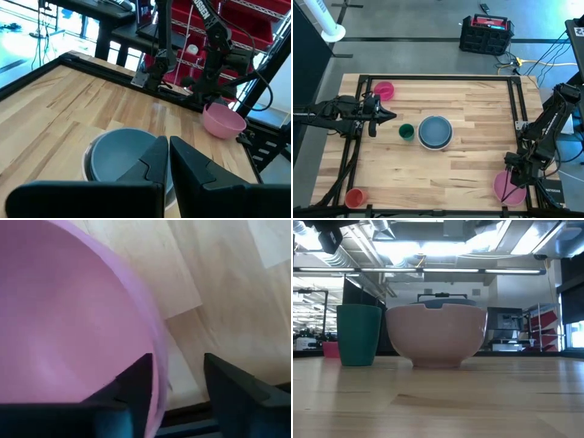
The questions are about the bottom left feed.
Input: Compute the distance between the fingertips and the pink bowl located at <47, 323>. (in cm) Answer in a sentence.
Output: I'd put it at 10.7 cm.
